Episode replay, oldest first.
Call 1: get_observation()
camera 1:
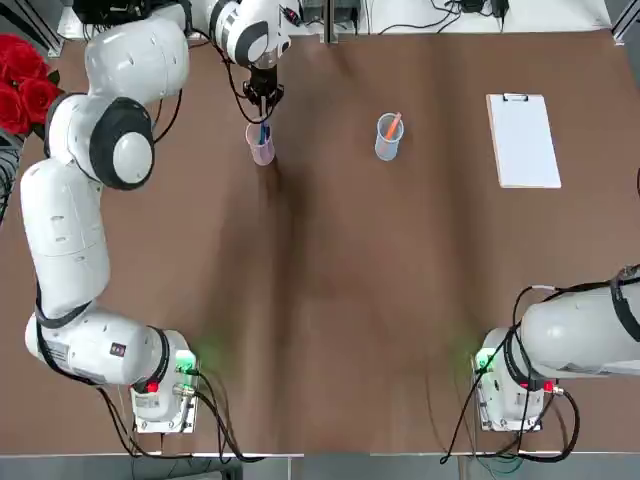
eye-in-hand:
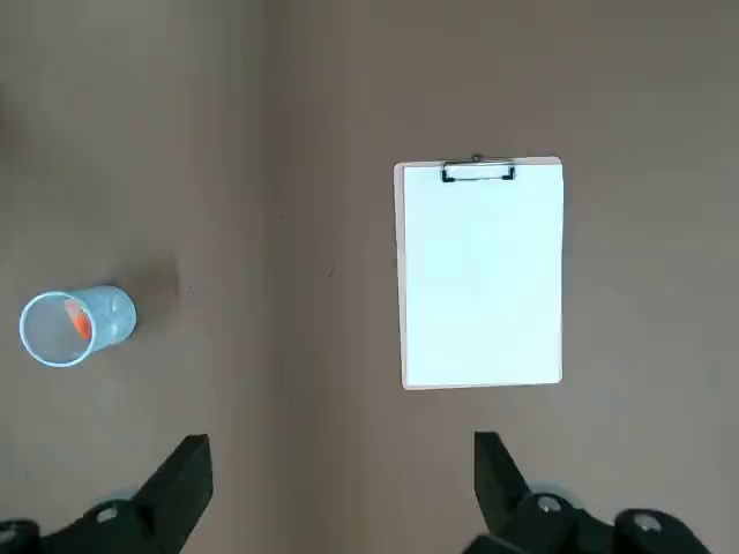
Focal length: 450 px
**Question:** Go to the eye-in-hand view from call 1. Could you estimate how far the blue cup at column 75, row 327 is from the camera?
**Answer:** 577mm

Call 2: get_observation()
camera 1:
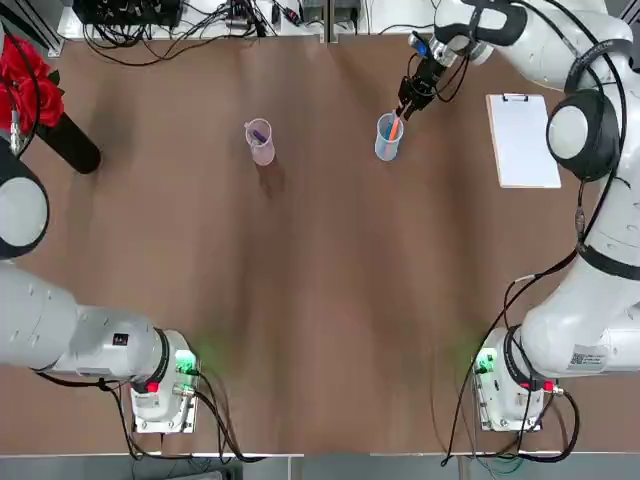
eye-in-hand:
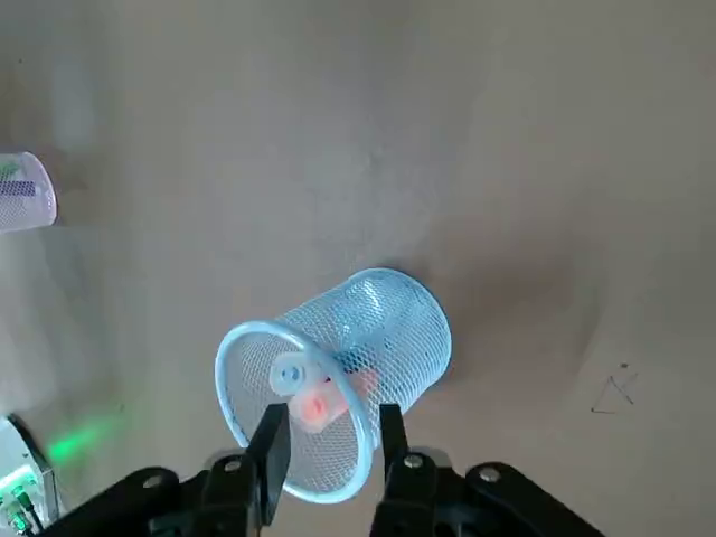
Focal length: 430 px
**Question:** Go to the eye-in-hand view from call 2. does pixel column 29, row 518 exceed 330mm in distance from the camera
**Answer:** Yes

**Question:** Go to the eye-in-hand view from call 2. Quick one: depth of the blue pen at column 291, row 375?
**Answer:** 168mm

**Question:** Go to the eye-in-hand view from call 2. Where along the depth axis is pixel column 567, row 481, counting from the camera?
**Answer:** 230mm

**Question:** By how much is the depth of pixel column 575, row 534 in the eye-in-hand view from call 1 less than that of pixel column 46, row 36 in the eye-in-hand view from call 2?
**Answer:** 296mm

